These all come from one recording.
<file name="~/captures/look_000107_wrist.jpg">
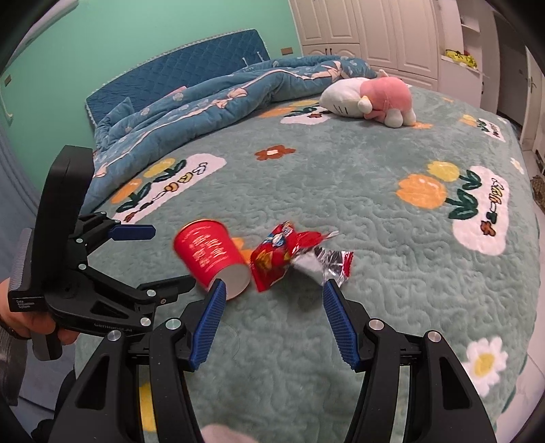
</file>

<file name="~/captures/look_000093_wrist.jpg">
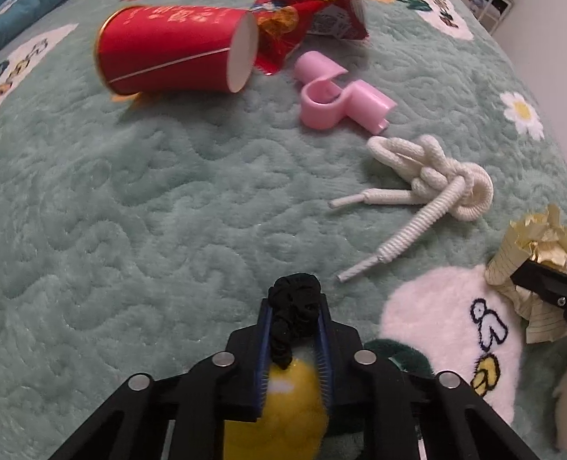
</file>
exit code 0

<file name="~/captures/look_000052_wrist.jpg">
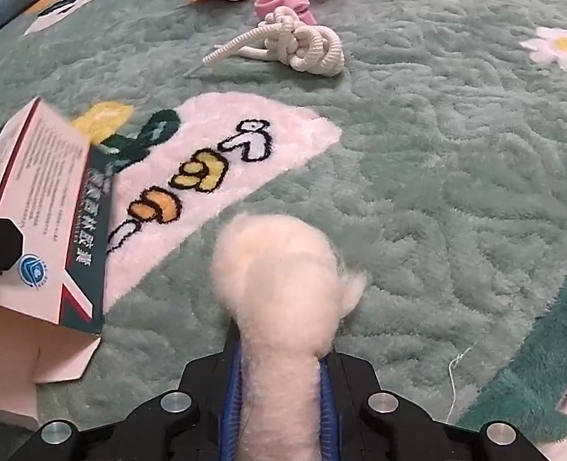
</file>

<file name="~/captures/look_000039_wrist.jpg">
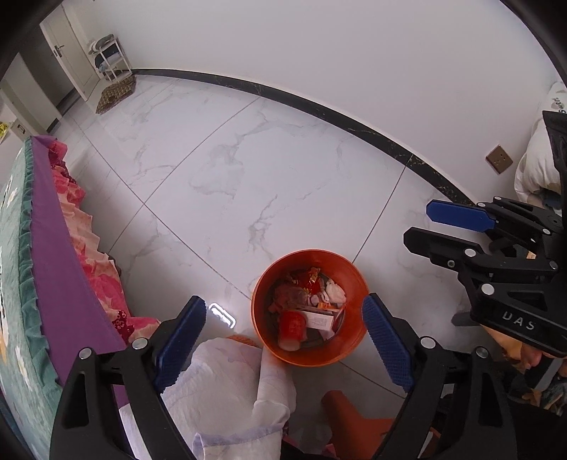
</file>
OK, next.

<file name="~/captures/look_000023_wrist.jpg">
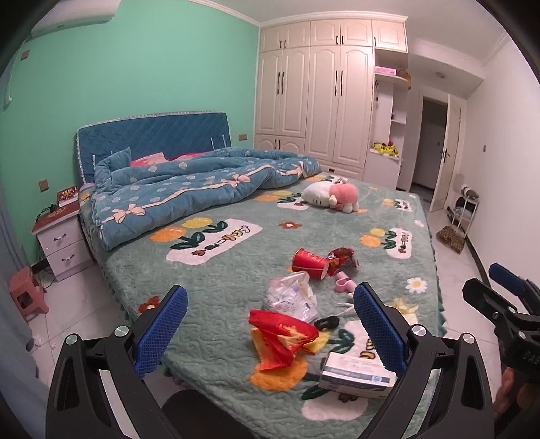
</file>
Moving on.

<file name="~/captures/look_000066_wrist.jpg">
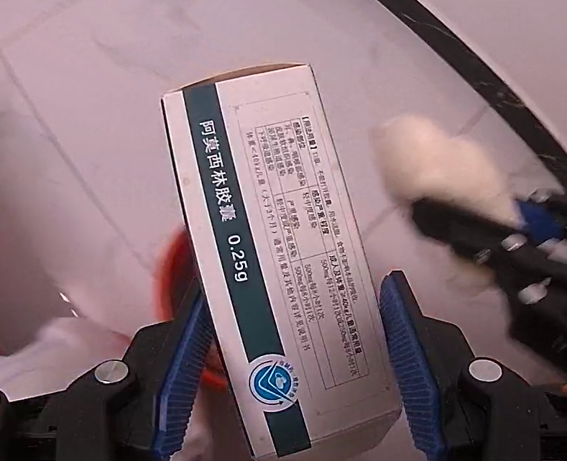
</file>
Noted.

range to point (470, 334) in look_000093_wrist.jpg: 11.2cm.
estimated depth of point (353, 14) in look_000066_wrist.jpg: 93.1cm.
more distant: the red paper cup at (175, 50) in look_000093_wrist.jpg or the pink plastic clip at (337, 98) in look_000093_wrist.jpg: The pink plastic clip.
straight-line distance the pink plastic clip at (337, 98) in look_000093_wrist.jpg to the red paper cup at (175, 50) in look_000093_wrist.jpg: 9.2cm.
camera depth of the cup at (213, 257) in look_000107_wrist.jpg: 19.7cm.
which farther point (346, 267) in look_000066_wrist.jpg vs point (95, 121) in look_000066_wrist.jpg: Point (95, 121) in look_000066_wrist.jpg.
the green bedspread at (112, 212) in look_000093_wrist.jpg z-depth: 12.4cm.
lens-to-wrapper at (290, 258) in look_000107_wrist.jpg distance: 15.9cm.
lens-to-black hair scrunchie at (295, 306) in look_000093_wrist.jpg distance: 10.6cm.
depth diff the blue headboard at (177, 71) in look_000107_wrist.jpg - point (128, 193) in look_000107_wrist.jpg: 78.9cm.
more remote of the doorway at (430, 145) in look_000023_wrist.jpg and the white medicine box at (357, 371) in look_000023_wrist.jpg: The doorway.
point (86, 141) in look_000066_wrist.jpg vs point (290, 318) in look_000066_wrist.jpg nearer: Point (290, 318) in look_000066_wrist.jpg.
